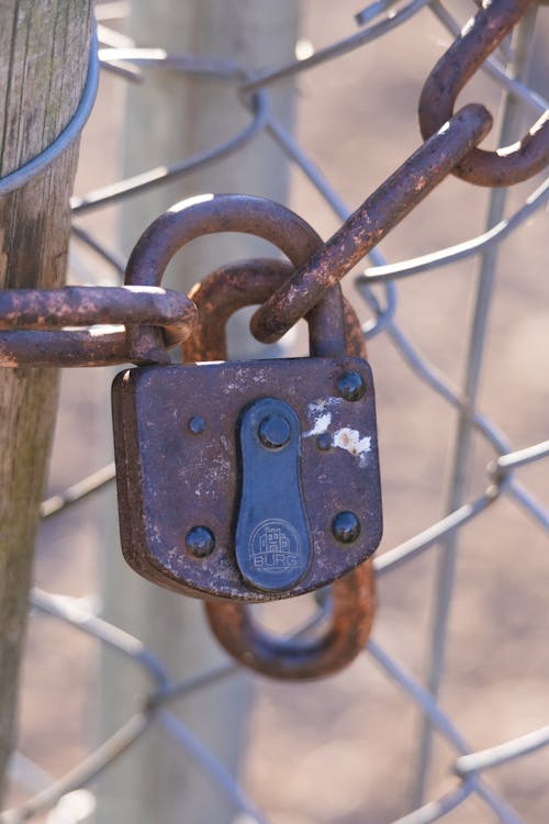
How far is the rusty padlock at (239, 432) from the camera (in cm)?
45.1
